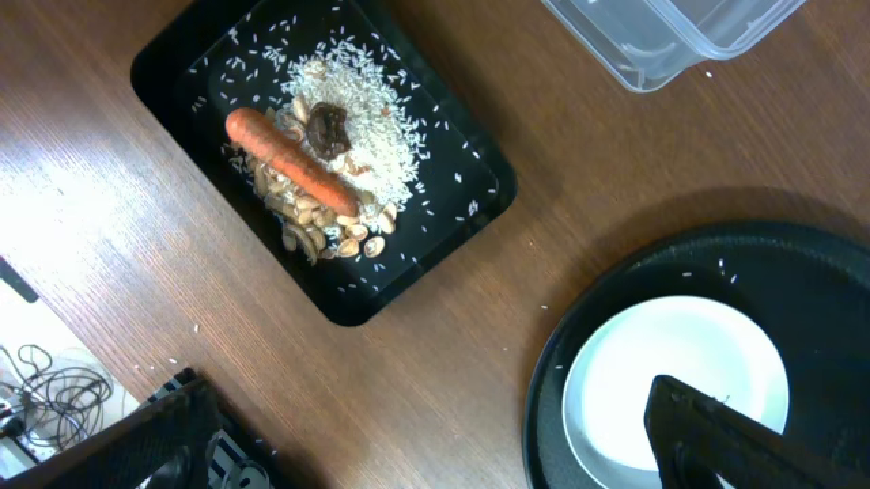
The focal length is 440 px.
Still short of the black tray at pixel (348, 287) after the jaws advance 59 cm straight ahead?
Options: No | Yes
No
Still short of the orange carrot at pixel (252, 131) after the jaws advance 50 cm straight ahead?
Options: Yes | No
No
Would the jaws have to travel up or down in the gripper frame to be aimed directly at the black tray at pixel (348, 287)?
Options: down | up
down
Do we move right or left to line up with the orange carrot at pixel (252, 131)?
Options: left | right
left
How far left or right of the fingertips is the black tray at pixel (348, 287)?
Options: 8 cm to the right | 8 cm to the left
8 cm to the left
